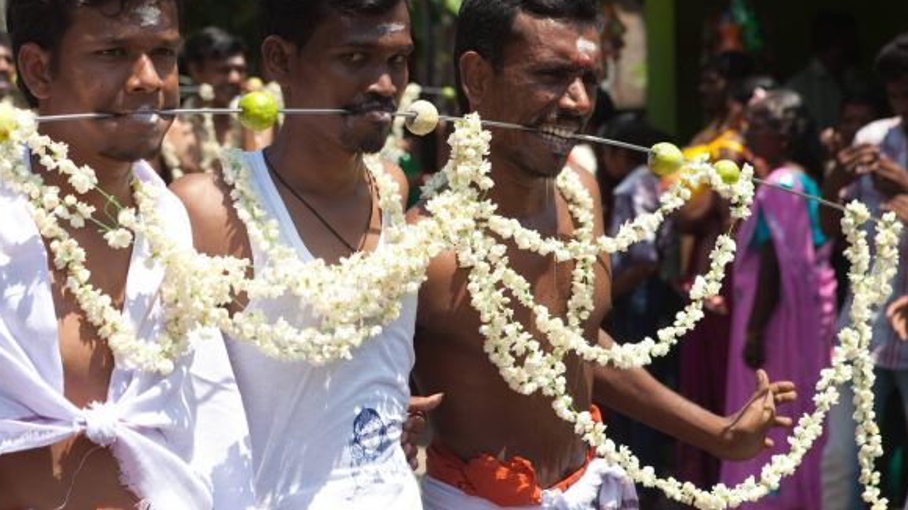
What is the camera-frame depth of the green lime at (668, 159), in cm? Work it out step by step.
Edges: (648, 159), (684, 159)
Actual size across the view ≈ 8.7 cm
Apparent size = 684 − 648 = 36 px
Focal length ≈ 1610 px
Depth = focal length × actual size / apparent size = 1610 × 8.7 / 36 = 389.1 cm
